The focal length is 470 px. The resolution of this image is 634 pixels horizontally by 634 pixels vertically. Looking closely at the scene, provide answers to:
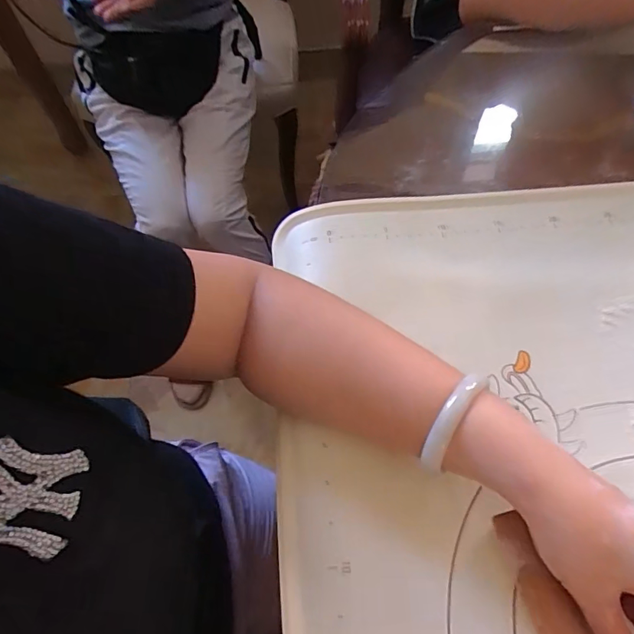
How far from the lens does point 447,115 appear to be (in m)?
0.48

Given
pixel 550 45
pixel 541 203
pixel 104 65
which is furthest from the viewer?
pixel 104 65

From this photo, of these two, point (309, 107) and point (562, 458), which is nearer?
point (562, 458)

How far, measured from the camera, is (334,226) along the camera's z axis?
0.42 m

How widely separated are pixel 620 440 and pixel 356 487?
7.38 inches

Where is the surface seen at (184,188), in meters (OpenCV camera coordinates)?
(-0.249, -0.242, 0.890)

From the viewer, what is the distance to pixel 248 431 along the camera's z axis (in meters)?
1.15

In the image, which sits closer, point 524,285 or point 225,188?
point 524,285

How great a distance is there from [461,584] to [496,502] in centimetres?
5.6

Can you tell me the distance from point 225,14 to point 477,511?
909mm

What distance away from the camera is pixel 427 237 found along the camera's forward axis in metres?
0.42

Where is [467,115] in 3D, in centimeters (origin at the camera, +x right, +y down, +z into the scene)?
(15.1, -20.2, 47.6)

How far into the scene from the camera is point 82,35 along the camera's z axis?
81.1 cm

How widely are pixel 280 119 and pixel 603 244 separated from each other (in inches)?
38.19

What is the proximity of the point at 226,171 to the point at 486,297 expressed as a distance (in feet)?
2.08

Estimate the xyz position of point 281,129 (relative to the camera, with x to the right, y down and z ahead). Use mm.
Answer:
(-94, -495, 1255)

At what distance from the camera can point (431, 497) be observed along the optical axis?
1.008 feet

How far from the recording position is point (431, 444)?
26.8 centimetres

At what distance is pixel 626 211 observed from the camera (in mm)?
423

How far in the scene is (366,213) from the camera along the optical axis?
1.381 feet

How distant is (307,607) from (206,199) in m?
0.75

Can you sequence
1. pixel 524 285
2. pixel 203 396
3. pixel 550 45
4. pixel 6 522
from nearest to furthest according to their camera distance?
pixel 6 522
pixel 524 285
pixel 550 45
pixel 203 396

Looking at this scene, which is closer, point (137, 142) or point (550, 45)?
point (550, 45)
